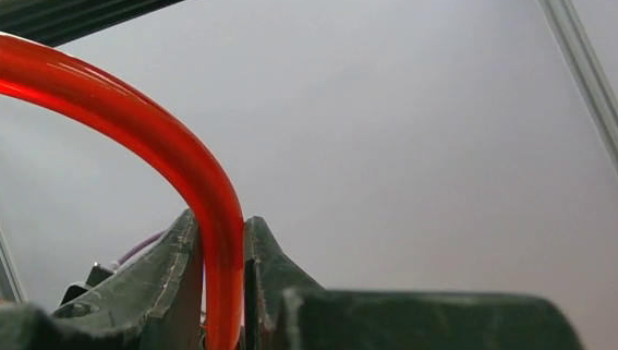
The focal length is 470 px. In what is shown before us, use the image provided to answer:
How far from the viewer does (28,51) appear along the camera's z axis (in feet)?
0.285

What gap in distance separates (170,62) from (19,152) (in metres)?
0.275

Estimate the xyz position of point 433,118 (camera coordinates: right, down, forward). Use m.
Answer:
(0.206, -0.097, 0.825)

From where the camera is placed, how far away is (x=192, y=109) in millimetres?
733

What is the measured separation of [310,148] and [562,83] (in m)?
0.473

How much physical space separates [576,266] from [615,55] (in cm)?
36.0

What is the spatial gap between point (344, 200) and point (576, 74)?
478 mm

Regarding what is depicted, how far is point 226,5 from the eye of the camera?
2.499 ft

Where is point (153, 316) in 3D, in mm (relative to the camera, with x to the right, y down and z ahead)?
(-23, 21, 66)

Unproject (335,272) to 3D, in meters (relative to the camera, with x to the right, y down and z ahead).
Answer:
(0.039, 0.154, 0.763)

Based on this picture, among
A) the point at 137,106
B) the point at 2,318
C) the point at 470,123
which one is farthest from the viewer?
the point at 470,123

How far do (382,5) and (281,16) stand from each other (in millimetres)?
177

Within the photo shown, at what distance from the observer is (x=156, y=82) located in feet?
2.375

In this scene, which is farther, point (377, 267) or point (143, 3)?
point (143, 3)

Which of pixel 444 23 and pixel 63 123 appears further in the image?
pixel 444 23

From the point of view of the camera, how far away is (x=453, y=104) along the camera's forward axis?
83.7 cm

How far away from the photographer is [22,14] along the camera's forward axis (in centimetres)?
228.8

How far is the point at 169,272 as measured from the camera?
0.298ft

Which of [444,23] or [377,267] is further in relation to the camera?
[444,23]

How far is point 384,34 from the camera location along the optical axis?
2.690 ft

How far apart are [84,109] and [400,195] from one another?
73.5 centimetres

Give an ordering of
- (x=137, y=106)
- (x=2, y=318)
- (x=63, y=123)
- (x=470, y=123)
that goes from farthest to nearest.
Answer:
(x=470, y=123) → (x=63, y=123) → (x=137, y=106) → (x=2, y=318)

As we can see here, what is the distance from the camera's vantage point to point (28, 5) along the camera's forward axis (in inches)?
89.17
